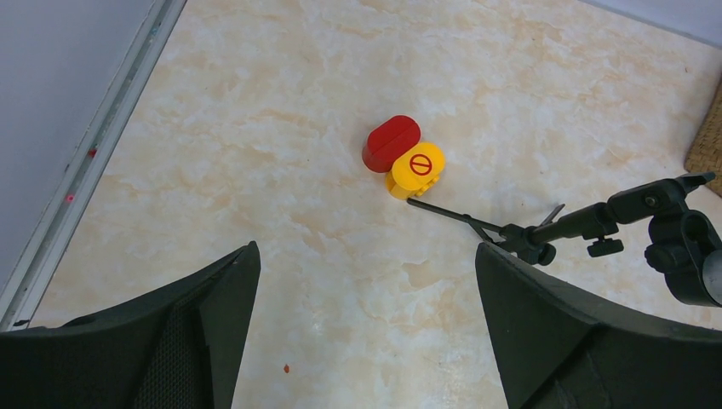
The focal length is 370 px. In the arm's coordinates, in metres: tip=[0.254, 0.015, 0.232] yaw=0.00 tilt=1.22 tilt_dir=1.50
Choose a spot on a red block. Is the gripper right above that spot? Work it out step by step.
Red block: at (394, 136)
Spot straight below the gripper: (325, 300)
Offset right in the picture: about 0.062 m
Offset up in the picture: about 0.162 m
Picture right, in the arm's axes = (cos(yaw), sin(yaw)) = (cos(0.00), sin(0.00)) = (1.000, 0.000)
Picture up, in the arm's axes = (-sin(yaw), cos(yaw)) = (0.000, 1.000)
Move = offset right * picture right + offset up * picture up = 0.062 * (1.000, 0.000) + 0.162 * (0.000, 1.000) = (0.062, 0.162) m
New position = tip + move = (0.254, 0.015) + (0.062, 0.162) = (0.316, 0.177) m
Distance to move = sqrt(0.062^2 + 0.162^2) = 0.173 m
Lined up (within 0.02 m)? 0.173 >= 0.02, so no
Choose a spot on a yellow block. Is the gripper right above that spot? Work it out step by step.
Yellow block: at (417, 168)
Spot straight below the gripper: (325, 300)
Offset right in the picture: about 0.086 m
Offset up in the picture: about 0.130 m
Picture right, in the arm's axes = (cos(yaw), sin(yaw)) = (cos(0.00), sin(0.00)) = (1.000, 0.000)
Picture up, in the arm's axes = (-sin(yaw), cos(yaw)) = (0.000, 1.000)
Move = offset right * picture right + offset up * picture up = 0.086 * (1.000, 0.000) + 0.130 * (0.000, 1.000) = (0.086, 0.130) m
New position = tip + move = (0.254, 0.015) + (0.086, 0.130) = (0.340, 0.145) m
Distance to move = sqrt(0.086^2 + 0.130^2) = 0.156 m
Lined up (within 0.02 m)? 0.156 >= 0.02, so no
